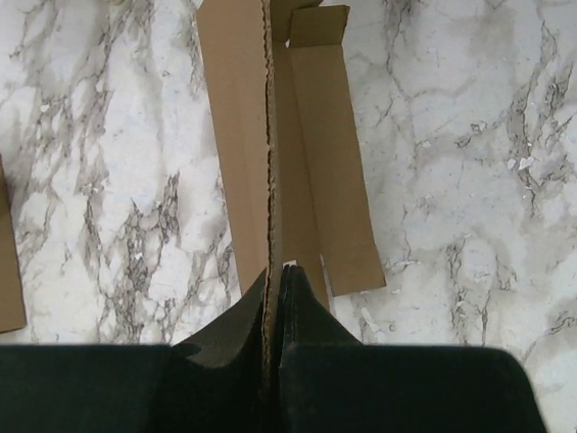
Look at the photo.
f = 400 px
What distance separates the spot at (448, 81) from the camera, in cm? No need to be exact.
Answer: Roughly 33 centimeters
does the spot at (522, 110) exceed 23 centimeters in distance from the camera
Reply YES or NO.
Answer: YES
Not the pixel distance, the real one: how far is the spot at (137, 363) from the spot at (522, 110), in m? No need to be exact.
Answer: Roughly 0.36 meters
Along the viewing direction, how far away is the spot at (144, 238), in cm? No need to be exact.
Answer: Roughly 40 centimeters
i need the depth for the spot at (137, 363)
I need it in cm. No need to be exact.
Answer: Roughly 3 centimeters
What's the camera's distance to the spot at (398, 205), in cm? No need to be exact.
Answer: Roughly 34 centimeters
